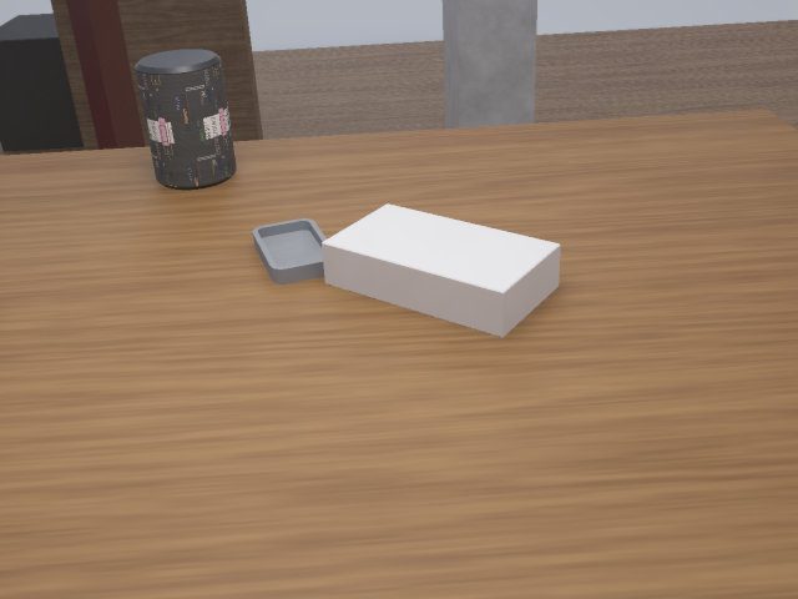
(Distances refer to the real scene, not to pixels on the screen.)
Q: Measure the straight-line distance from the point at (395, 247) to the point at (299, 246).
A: 106 mm
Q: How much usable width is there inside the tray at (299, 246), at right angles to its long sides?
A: 41 mm
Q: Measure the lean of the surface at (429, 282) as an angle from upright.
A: 0°
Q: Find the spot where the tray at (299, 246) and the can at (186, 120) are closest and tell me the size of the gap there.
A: 131 mm
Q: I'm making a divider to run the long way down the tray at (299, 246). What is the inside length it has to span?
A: 73 mm
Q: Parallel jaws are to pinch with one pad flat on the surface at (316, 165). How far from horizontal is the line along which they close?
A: 90°
